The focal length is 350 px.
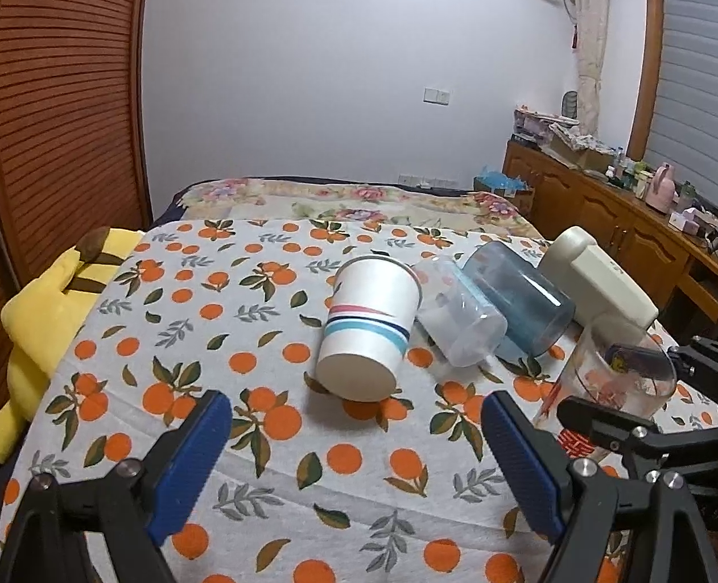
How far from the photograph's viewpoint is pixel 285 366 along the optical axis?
247 millimetres

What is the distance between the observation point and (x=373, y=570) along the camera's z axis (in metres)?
0.136

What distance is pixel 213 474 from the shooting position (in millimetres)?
168

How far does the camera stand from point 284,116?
1.936 metres

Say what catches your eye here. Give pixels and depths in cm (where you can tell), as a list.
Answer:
- yellow plush toy [43,319]
- wooden cabinet [618,217]: 130.4 cm
- striped paper cup [367,334]: 20.8 cm

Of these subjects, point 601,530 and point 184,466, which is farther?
point 184,466

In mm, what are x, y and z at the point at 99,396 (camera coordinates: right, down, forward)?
(-186, 74, 191)

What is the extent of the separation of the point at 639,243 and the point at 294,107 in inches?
79.70

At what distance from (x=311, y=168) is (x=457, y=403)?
215.7 centimetres

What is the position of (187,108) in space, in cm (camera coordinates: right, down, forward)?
(-106.7, -114.7, 177.7)

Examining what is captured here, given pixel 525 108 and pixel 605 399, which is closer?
pixel 605 399

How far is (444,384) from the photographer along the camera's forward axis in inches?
9.88

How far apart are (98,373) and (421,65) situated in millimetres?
2291

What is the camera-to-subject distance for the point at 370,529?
0.156 meters

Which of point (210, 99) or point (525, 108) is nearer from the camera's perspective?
point (210, 99)

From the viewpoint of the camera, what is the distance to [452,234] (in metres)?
0.478

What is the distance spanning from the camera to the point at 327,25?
1624 millimetres

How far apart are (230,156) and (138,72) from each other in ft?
3.863
